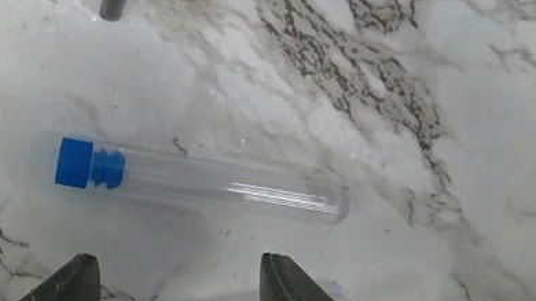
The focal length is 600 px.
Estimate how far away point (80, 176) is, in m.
0.161
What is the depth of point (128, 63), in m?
0.161
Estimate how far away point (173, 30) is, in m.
0.162
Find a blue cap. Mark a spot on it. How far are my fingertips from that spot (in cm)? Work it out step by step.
Where the fingertips would meet: at (182, 268), depth ~ 14.9 cm
Blue cap: at (74, 157), depth ~ 16.0 cm
Forward = object depth - fingertip depth = 16.0 - 14.9 = 1.1 cm
Right of the fingertips ~ -2.9 cm
Down from the fingertips ~ -2.8 cm
Straight-line distance = sqrt(forward**2 + right**2 + down**2) = sqrt(1.1**2 + (-2.9)**2 + (-2.8)**2) = 4.2 cm
